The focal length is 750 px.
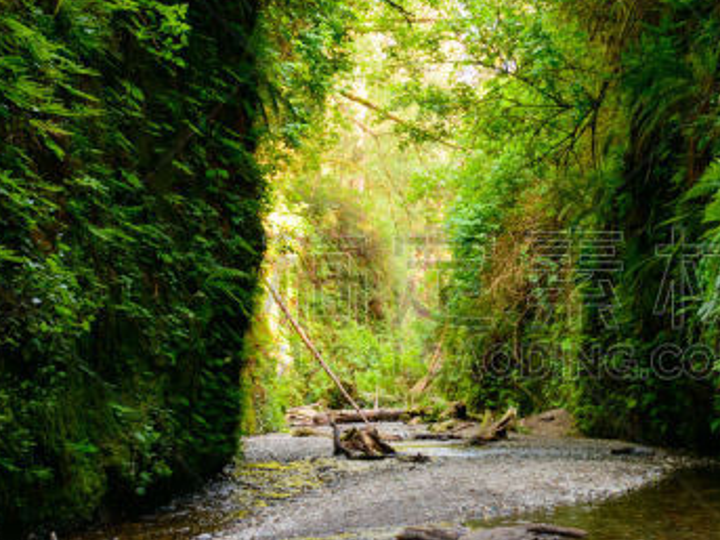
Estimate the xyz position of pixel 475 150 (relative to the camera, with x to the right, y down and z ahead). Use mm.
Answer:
(2736, -2733, 17123)

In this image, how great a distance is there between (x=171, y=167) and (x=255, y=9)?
2345 millimetres

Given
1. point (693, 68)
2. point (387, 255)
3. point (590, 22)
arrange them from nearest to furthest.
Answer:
point (693, 68), point (590, 22), point (387, 255)

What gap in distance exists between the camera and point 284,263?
55.8 feet

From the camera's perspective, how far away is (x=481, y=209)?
58.2ft

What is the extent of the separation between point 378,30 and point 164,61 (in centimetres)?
694

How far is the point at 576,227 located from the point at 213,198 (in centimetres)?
776

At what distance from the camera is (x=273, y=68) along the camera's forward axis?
9.03 meters

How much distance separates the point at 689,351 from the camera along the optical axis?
10.3 meters

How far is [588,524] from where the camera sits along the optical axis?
5821mm

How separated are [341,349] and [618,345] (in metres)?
10.5

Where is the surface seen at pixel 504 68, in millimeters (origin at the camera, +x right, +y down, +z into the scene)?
(2669, -3615, 13382)

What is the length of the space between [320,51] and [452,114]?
192 inches

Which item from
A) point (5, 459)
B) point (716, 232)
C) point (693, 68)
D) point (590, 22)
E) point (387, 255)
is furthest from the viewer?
point (387, 255)

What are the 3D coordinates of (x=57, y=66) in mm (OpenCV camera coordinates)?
(-2093, -1449, 6022)

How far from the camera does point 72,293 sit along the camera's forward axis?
576cm

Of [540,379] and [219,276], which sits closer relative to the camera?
[219,276]

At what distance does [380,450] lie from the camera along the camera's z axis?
1100cm

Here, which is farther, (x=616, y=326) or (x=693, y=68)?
(x=616, y=326)

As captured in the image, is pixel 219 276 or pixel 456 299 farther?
pixel 456 299

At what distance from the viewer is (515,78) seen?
42.3 feet

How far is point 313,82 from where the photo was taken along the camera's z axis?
10.6m

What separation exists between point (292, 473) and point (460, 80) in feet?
30.7
